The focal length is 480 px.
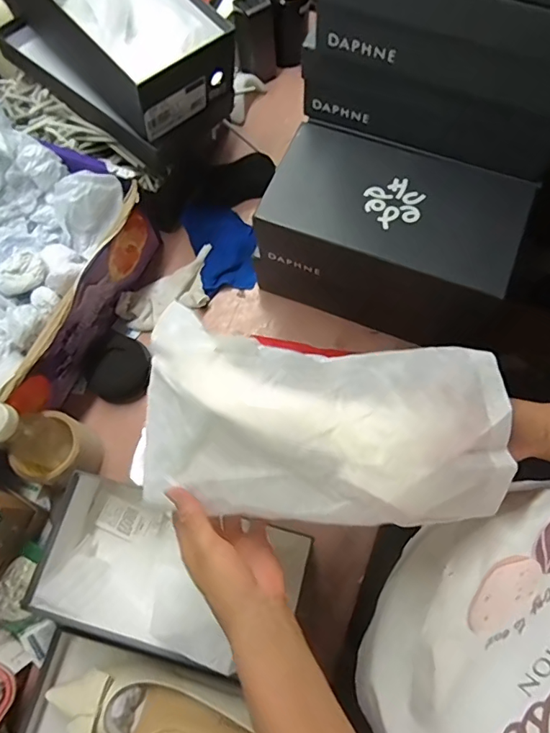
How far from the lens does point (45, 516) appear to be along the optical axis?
0.63m

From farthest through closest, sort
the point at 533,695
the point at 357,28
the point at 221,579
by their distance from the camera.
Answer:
the point at 357,28 → the point at 221,579 → the point at 533,695

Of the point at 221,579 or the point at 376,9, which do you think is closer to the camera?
the point at 221,579

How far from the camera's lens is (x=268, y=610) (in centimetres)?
36.7

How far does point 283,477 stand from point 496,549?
0.16 meters

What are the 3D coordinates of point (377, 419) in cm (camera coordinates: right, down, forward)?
(7.5, 3.9, 35.2)

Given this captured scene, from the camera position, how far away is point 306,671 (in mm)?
356

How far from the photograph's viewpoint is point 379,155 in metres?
0.58

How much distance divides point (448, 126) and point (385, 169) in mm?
81

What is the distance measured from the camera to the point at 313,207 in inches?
22.25

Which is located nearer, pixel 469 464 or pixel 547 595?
pixel 547 595

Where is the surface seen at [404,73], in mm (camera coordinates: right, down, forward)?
(135, -303, 498)

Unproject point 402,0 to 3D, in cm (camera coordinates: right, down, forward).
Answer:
(11.5, -33.1, 43.4)

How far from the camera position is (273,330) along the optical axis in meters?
0.73

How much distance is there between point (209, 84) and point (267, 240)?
224 mm

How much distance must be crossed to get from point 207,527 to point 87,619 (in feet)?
0.87

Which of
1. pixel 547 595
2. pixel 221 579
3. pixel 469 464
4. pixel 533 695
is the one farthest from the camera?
pixel 221 579

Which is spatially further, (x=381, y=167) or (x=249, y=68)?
(x=249, y=68)

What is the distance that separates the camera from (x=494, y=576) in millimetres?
322

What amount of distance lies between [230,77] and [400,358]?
1.590 feet

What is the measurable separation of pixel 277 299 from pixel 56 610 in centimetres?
49.0

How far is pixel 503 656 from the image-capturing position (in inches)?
10.18

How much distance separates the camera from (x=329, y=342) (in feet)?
2.35
